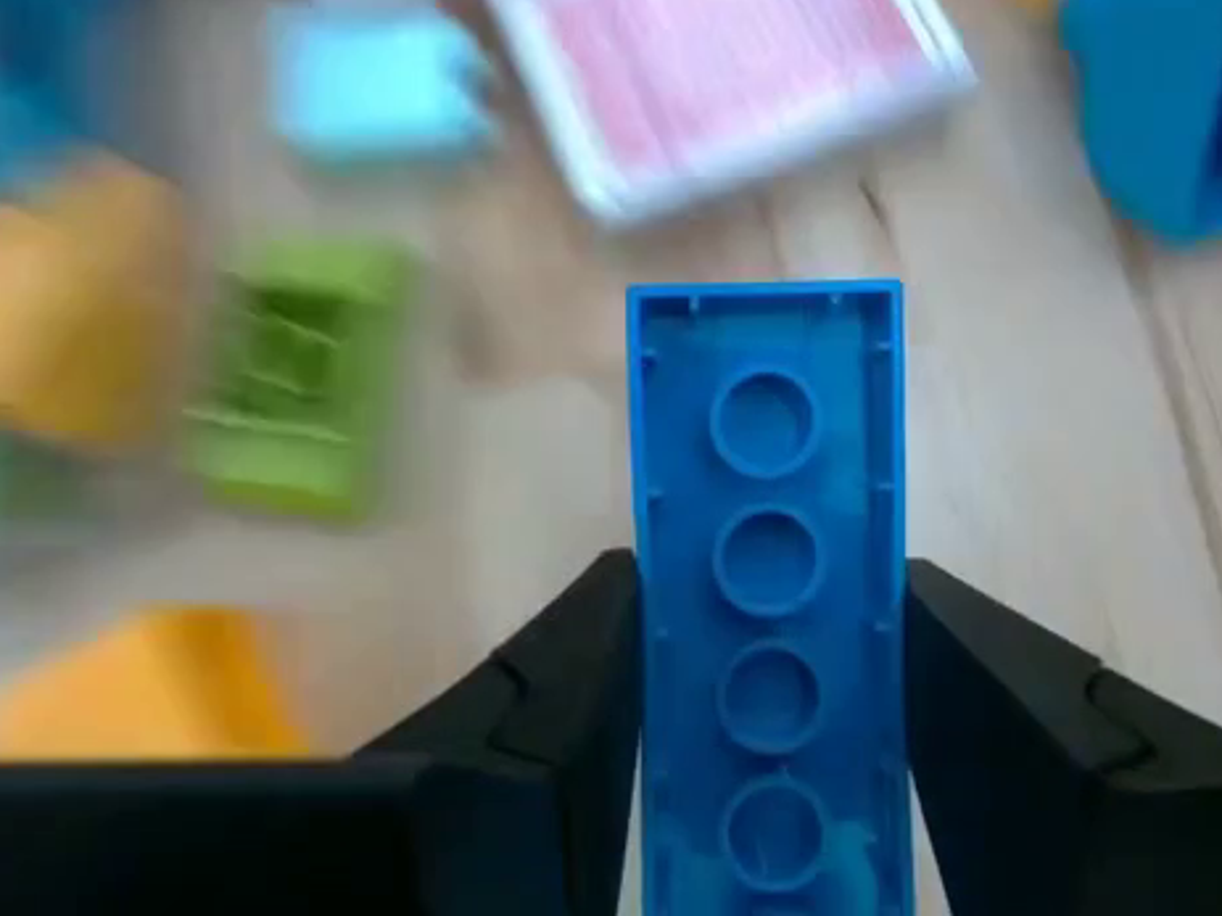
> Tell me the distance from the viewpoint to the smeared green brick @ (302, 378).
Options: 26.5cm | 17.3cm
17.3cm
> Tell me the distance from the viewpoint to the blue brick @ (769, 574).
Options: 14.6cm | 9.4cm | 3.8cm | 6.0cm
9.4cm
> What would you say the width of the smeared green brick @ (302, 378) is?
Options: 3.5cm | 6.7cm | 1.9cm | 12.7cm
3.5cm
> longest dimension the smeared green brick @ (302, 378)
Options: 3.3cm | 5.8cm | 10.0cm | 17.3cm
5.8cm
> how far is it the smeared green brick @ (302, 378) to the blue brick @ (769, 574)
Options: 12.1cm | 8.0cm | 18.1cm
12.1cm
